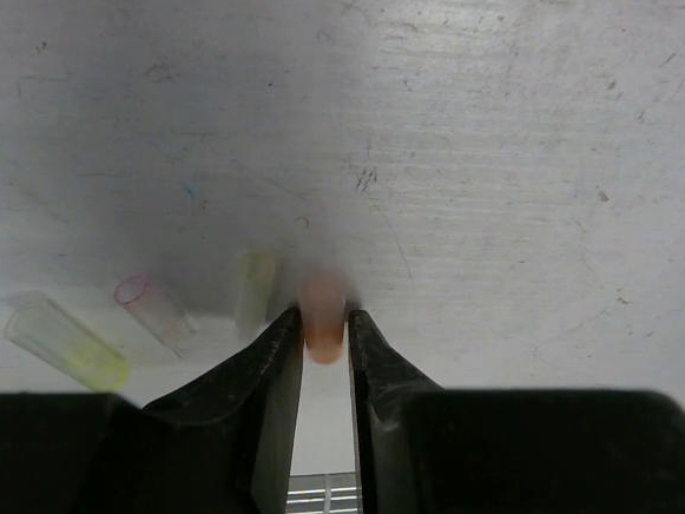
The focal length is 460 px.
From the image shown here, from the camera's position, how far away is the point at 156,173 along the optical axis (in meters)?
0.105

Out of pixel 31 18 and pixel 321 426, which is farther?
pixel 321 426

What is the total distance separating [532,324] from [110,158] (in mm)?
145

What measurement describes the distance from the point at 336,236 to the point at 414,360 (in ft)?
0.245

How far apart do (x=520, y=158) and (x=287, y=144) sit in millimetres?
56

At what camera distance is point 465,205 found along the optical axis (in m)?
0.122

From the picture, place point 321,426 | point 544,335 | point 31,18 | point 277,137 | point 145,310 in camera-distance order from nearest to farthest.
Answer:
point 31,18, point 277,137, point 145,310, point 544,335, point 321,426

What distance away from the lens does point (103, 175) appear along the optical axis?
0.341 feet

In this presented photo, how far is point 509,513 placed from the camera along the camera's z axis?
29 mm

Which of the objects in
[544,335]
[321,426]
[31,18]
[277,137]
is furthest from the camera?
[321,426]

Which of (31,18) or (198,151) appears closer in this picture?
(31,18)

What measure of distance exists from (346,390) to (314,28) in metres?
0.142

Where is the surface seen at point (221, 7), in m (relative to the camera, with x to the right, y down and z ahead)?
(-0.021, -0.044, 0.082)

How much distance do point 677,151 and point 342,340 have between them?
0.108 metres

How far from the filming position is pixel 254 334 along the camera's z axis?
0.153 metres

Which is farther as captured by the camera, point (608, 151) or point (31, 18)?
point (608, 151)

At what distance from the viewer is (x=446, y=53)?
0.092 metres

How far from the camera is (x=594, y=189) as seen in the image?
0.122m

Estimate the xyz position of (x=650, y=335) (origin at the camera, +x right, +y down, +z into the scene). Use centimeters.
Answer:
(12.3, 3.1, 18.2)

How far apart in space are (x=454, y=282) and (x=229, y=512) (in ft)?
0.327

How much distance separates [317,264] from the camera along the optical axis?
13.2 cm

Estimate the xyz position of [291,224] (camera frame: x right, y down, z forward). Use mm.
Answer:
(-13, -8, 120)

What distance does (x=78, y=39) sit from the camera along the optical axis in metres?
0.083
